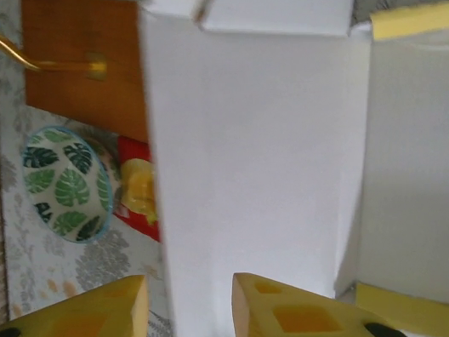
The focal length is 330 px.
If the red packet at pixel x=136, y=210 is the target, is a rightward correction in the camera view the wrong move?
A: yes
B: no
A
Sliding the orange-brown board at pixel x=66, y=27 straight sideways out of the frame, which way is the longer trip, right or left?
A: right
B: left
A
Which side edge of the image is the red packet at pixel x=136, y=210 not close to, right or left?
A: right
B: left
A
